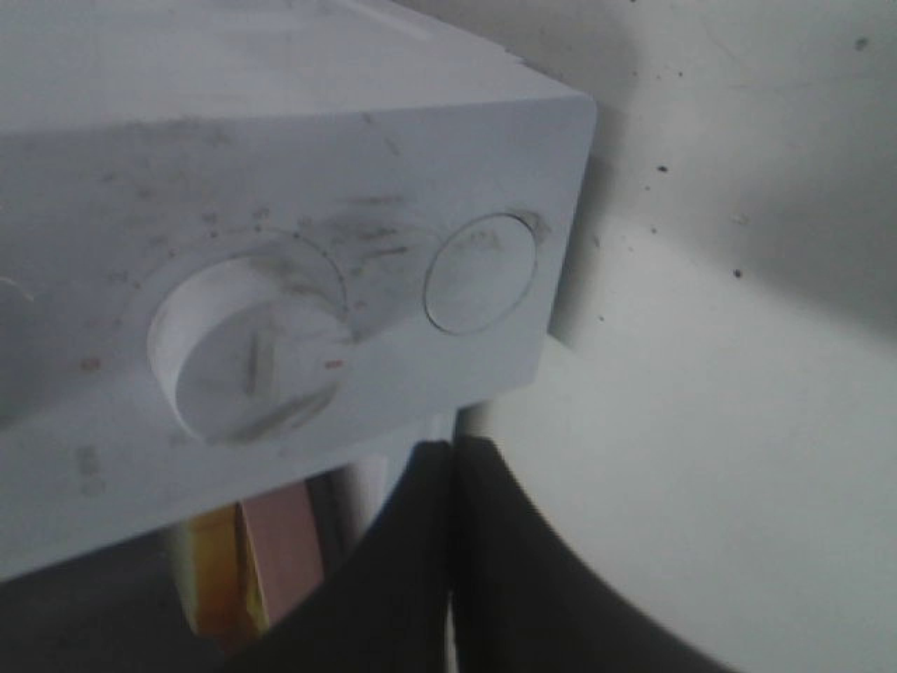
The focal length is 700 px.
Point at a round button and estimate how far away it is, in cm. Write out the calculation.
Position in the image: (480, 274)
Endpoints: (429, 319), (530, 230)
Size in pixels = sqrt((530 - 429)^2 + (319 - 230)^2) = 135 px
Real size: about 3.5 cm
Depth = focal length * real size / size in pixels = 700 * 3.5 / 135 = 18.1 cm
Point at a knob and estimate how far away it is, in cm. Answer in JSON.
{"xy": [254, 358], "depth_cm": 13.4}
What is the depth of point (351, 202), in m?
0.15
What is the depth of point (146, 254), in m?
0.13
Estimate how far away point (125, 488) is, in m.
0.15
